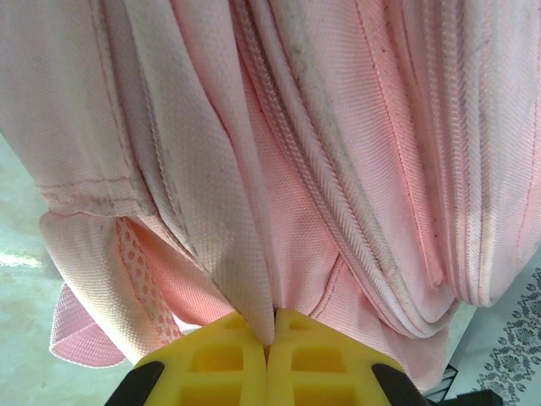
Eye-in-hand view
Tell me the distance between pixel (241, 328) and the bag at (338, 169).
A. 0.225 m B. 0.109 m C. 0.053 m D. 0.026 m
C
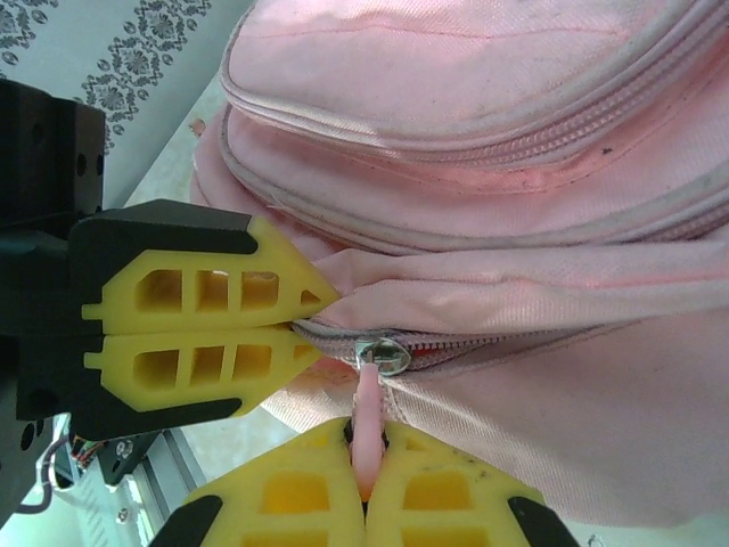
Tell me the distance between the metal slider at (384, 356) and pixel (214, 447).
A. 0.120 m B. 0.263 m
B
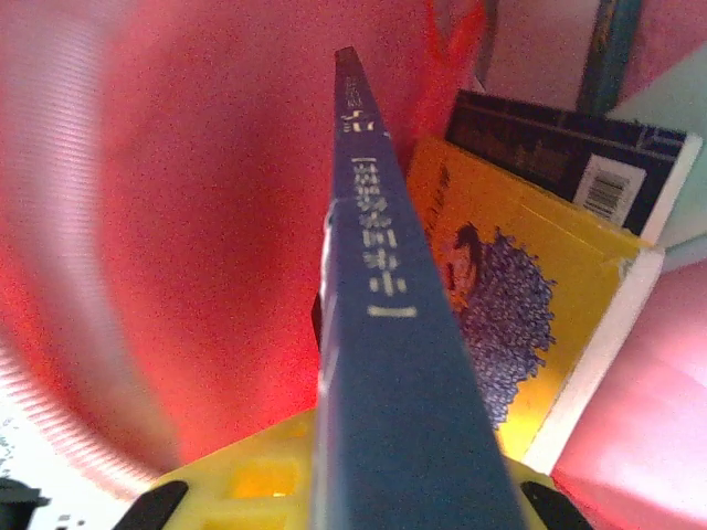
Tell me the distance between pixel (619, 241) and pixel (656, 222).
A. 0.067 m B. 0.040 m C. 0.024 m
C
